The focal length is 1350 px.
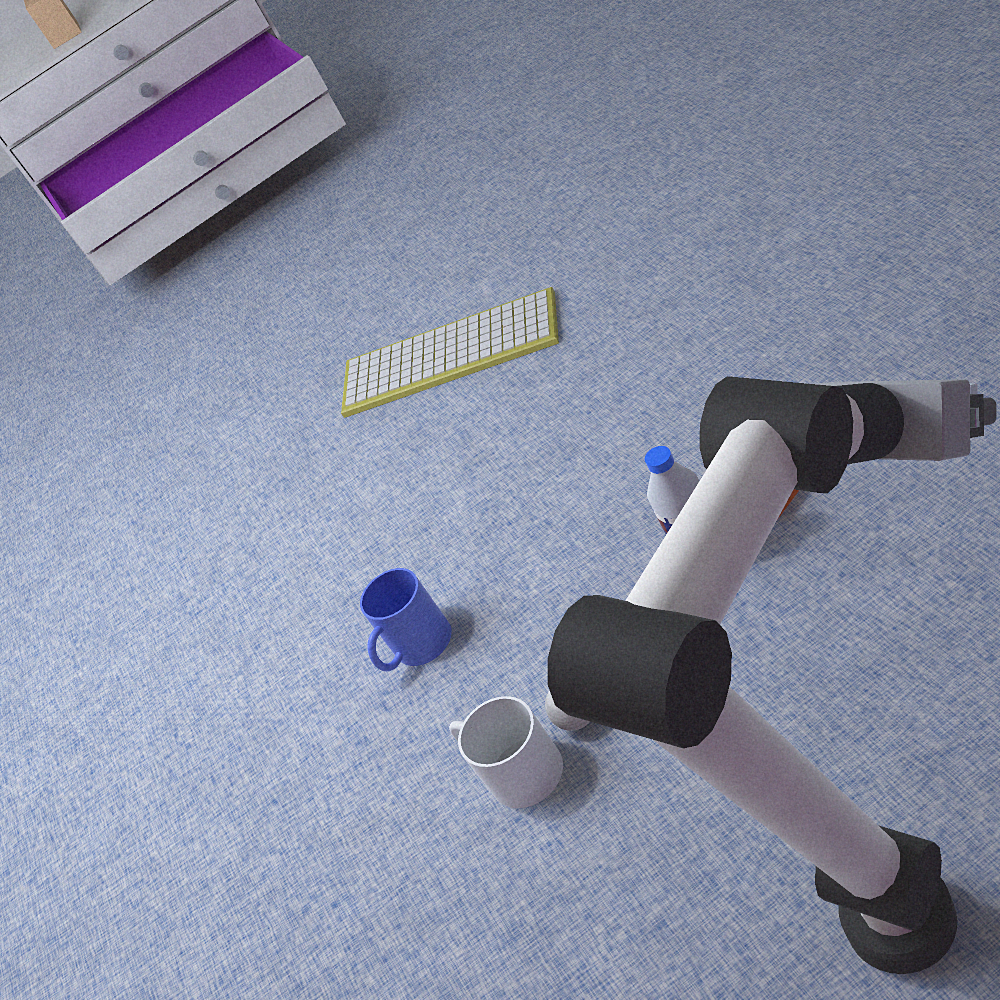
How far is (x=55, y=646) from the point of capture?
6.577 feet

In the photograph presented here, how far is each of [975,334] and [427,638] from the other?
77.4 centimetres

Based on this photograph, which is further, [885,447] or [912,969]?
[912,969]

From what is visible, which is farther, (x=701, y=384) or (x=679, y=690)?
(x=701, y=384)

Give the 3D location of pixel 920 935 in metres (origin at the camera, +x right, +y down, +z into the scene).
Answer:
(0.364, 0.377, 1.169)

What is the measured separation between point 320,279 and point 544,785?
1243 millimetres

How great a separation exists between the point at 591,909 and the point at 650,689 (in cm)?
67.6

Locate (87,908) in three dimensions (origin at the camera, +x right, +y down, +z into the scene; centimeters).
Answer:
(-49.8, 49.3, 162.9)

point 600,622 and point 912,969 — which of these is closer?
point 600,622

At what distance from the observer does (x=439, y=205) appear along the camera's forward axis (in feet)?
7.937

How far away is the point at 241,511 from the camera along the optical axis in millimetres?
2043

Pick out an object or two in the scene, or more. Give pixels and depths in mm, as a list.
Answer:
- mug (499, 741): 1516 mm

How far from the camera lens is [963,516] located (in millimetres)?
1493

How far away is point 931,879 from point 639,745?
0.390m

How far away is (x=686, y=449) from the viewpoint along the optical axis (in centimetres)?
174.2

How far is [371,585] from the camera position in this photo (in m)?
1.667

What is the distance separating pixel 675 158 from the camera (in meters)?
2.211

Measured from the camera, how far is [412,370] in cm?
207.9
